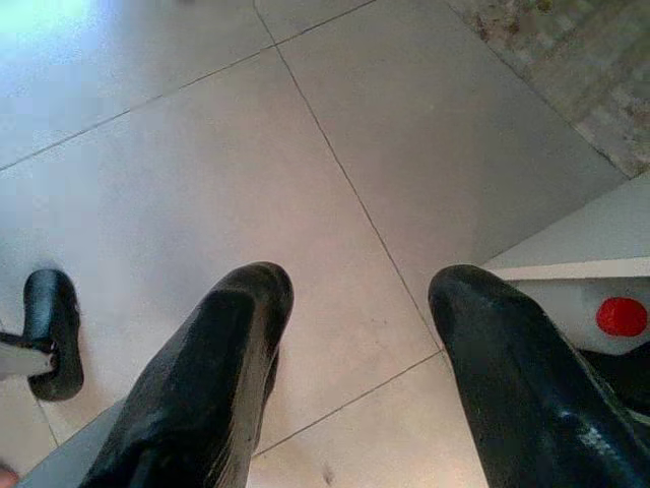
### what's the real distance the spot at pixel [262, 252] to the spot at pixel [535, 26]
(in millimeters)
642 mm

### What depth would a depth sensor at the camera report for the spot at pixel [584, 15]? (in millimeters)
754 mm

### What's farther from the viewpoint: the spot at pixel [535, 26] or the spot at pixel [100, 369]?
the spot at pixel [535, 26]

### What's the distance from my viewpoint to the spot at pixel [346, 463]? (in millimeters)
648 mm

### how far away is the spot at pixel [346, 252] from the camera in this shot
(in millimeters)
679 mm

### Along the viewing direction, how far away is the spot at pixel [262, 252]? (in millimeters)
665 mm

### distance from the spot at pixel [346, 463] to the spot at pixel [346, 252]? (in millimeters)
332 mm

